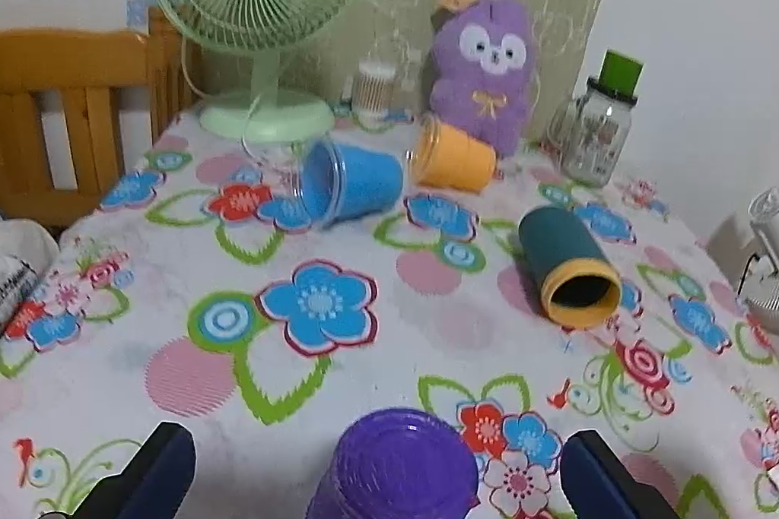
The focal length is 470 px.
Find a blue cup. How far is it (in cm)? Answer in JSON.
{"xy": [346, 182], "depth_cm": 36.4}
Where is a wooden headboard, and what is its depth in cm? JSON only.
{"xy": [80, 62], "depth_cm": 54.1}
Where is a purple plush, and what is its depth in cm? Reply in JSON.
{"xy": [481, 49], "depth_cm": 53.1}
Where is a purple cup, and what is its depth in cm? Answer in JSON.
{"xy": [392, 498], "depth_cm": 14.7}
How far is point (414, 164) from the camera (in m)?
0.493
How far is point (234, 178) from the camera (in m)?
0.447
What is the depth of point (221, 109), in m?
0.536
